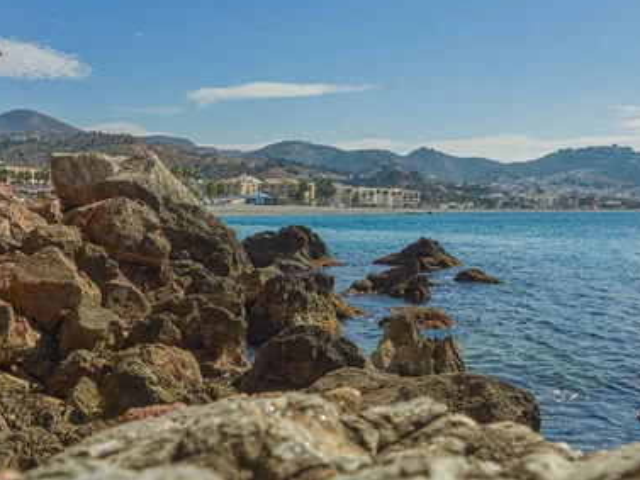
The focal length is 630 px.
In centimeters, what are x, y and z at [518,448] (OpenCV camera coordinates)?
(89, 94, 286)

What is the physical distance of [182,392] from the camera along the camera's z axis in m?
8.78

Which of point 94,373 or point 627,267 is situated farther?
point 627,267

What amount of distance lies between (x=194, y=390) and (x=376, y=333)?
36.6ft

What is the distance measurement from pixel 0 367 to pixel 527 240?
65937mm

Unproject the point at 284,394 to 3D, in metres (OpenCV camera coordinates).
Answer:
(-0.18, 0.77, 3.15)

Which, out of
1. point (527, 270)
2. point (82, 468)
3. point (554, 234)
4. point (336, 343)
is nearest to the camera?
point (82, 468)

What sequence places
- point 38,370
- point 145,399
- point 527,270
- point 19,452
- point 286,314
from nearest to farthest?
point 19,452, point 145,399, point 38,370, point 286,314, point 527,270

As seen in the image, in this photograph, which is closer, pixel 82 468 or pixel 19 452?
pixel 82 468

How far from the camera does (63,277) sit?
11.1 m

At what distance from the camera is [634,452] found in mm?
2627

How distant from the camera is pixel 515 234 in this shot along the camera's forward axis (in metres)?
79.7

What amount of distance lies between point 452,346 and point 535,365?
10.2 ft

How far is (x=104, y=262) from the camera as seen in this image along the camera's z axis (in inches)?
561

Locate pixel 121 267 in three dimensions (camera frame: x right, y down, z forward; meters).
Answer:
(-5.16, 0.70, 16.11)

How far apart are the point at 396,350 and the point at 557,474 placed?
11.7 meters

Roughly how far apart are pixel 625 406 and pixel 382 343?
5035mm

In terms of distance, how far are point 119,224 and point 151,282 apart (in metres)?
1.74

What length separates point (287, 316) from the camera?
17.6 metres

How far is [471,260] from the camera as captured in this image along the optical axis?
148 feet

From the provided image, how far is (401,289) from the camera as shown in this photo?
27178 mm

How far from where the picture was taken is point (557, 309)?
80.0 feet

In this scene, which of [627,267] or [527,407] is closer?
[527,407]
